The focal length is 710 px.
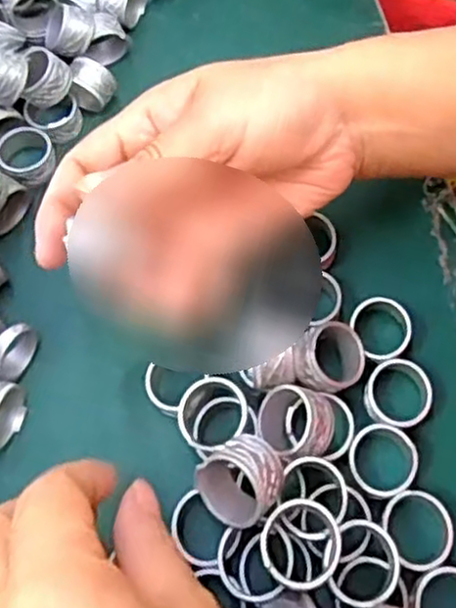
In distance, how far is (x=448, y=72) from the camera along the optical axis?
271 millimetres

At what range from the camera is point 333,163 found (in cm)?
27.0

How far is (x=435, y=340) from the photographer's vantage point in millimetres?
336

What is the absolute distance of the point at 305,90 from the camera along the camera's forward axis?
25.2cm

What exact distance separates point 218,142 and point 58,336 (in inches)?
5.69

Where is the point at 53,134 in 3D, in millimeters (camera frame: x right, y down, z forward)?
(-92, -91, 372)

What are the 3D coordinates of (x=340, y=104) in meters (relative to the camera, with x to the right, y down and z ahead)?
(0.043, -0.077, 0.262)

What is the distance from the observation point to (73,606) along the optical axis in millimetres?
203

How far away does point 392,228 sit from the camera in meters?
0.35

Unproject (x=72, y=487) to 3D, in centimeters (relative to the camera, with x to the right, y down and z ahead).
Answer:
(-4.5, 5.1, 23.7)

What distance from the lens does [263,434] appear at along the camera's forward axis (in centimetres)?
31.2

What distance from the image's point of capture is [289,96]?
0.815 ft

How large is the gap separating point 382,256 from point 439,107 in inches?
3.64

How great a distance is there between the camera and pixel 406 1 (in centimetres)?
48.9

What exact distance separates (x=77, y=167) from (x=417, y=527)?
20.0cm

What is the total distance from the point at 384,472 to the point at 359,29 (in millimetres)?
247
